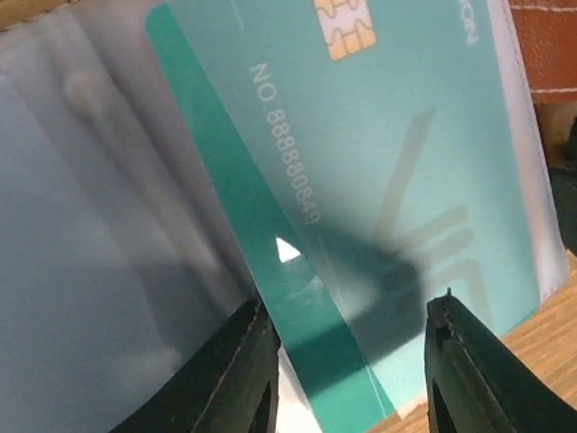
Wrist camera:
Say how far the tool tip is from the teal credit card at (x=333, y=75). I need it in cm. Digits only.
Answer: 4.7
